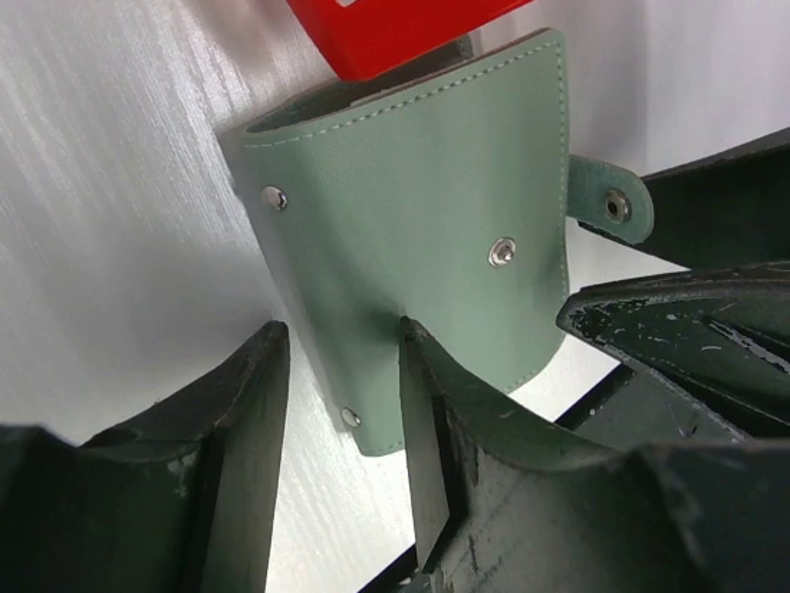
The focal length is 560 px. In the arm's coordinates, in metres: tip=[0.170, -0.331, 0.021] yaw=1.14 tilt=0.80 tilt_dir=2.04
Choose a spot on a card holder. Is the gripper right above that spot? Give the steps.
Card holder: pixel (433, 191)
Where the gripper would land: (341, 334)
Gap right in the image ≈ 0.017 m
Gap up in the image ≈ 0.039 m
Image right, in the arm's axes = (cos(yaw), sin(yaw)) = (cos(1.14), sin(1.14)) = (0.418, 0.909)
Image up, in the arm's axes = (-sin(yaw), cos(yaw)) = (-0.909, 0.418)
Move = gap right · image right + gap up · image up = 0.017 · (0.418, 0.909) + 0.039 · (-0.909, 0.418) = (-0.028, 0.032) m
New position = tip + move = (0.170, -0.331) + (-0.028, 0.032) = (0.142, -0.299) m
Length of the move = √((-0.028)² + 0.032²) = 0.043 m
Lined up (within 0.02 m)? 0.043 ≥ 0.02, so no
